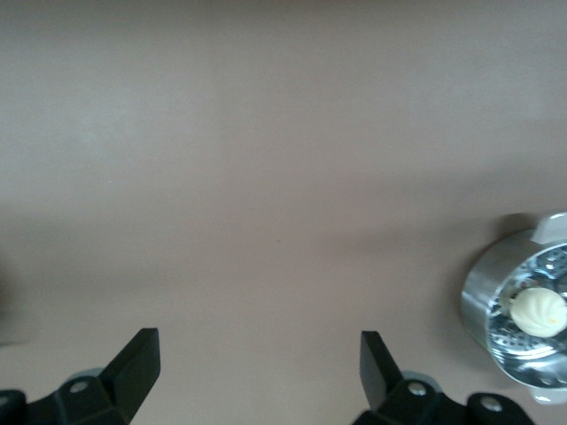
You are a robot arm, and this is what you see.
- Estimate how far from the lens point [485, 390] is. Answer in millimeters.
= 615
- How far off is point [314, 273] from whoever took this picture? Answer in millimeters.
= 562
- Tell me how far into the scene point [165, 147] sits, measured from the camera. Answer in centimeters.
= 52
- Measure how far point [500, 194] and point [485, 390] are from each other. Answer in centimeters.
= 36
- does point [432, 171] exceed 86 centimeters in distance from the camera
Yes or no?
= No.
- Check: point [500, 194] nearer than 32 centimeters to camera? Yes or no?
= No.
